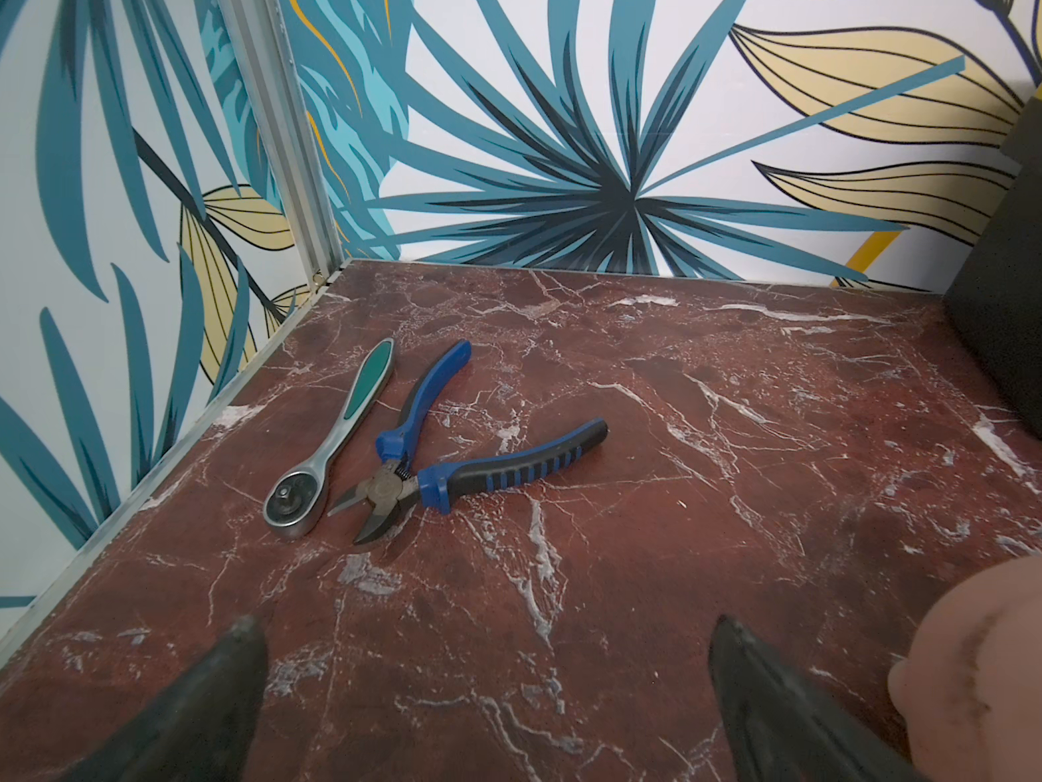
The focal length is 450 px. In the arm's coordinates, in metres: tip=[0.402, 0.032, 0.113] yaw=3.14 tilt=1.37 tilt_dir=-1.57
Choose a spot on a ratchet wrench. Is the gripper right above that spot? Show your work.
Ratchet wrench: pixel (325, 440)
Going straight down, the gripper lands at: (487, 772)
Error right in the picture: about -0.099 m
Error up in the picture: about 0.153 m
Picture right, in the arm's axes = (cos(yaw), sin(yaw)) = (cos(3.14), sin(3.14)) = (-1.000, 0.002)
Picture up, in the arm's axes = (-sin(yaw), cos(yaw)) = (-0.002, -1.000)
Move = error right * picture right + error up * picture up = -0.099 * (-1.000, 0.002) + 0.153 * (-0.002, -1.000) = (0.099, -0.153) m
Goal = tip + move = (0.402, 0.032) + (0.099, -0.153) = (0.501, -0.121) m
Distance to move = sqrt(0.099^2 + (-0.153)^2) = 0.182 m
Lined up (within 0.02 m)? 0.182 >= 0.02, so no
